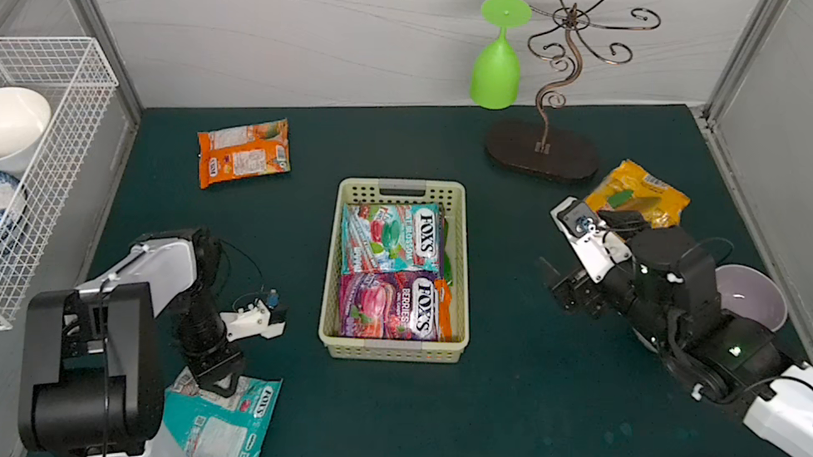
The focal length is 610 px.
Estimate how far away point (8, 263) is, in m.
0.595
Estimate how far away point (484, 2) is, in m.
0.920
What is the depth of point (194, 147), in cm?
117.3
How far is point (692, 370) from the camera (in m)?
0.550
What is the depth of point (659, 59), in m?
1.199
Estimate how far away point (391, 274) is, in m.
0.942
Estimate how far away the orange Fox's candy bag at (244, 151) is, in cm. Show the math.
Opposite edges: (198, 160), (290, 142)
Real size ≈ 17.4 cm
Size in the image = √((290 - 198)² + (160 - 142)²) = 94 px
Depth = focal length × real size / size in the image = 610 × 17.4 / 94 = 112.9 cm
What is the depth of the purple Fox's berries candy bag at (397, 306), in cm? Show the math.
Opposite edges: (397, 270), (397, 341)
Real size ≈ 10.8 cm
Size in the image = 341 - 270 = 71 px
Depth = focal length × real size / size in the image = 610 × 10.8 / 71 = 92.8 cm
